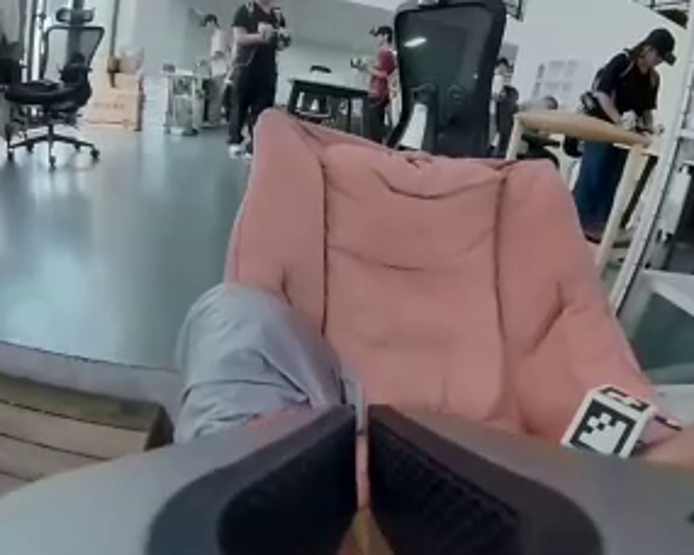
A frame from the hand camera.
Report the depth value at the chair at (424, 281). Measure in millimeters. 660
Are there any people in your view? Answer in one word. Yes
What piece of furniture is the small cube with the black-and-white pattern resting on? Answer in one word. Chair
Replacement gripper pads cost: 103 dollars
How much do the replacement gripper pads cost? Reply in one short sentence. The replacement gripper pads cost 103 dollars.
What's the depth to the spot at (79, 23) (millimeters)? 2156
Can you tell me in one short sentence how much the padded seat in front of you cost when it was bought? I can't tell what it cost from this photo.
